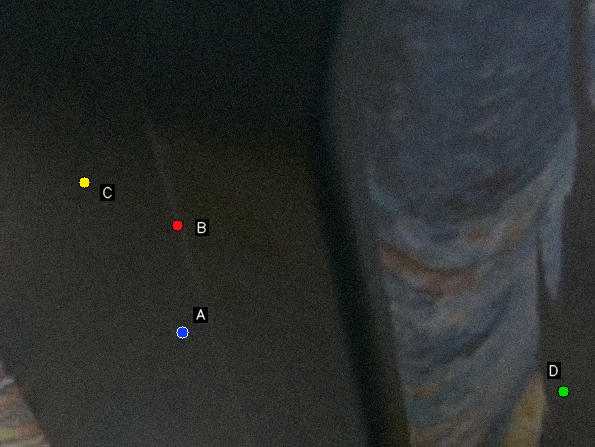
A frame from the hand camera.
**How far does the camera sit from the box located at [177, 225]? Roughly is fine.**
about 65 mm

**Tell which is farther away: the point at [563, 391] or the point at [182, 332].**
the point at [563, 391]

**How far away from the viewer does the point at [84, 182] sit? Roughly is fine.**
about 72 mm

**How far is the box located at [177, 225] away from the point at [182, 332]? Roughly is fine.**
about 15 mm

